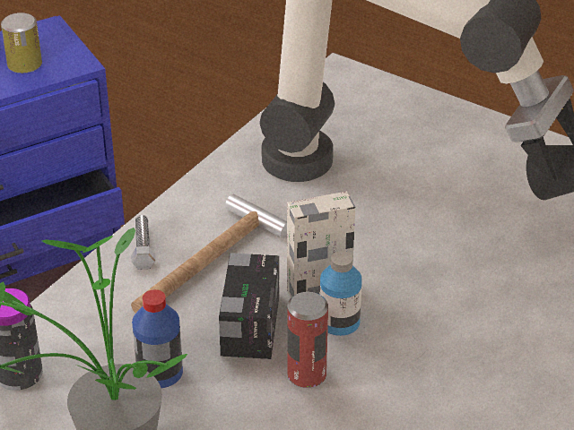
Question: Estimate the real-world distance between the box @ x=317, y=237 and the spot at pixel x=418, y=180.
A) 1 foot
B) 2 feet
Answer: A) 1 foot

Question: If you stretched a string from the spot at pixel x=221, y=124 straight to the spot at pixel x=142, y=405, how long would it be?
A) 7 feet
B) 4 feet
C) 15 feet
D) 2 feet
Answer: A) 7 feet

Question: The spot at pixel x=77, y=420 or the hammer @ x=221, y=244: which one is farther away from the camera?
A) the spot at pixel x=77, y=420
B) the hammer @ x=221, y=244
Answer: B) the hammer @ x=221, y=244

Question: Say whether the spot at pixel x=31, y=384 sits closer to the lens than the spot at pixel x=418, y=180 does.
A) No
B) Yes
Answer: B) Yes

